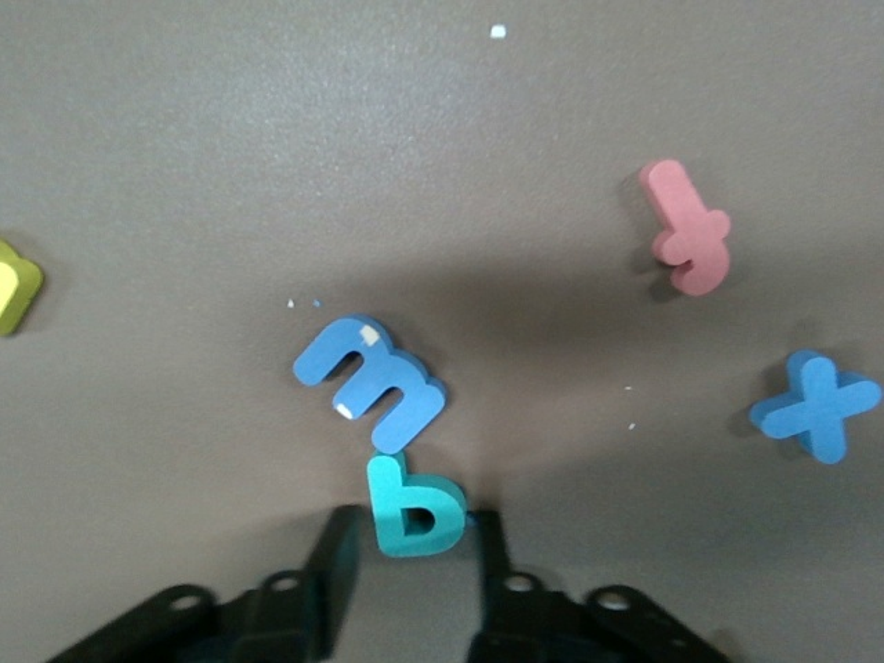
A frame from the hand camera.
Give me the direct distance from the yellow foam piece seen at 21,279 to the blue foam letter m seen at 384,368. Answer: About 4 inches.
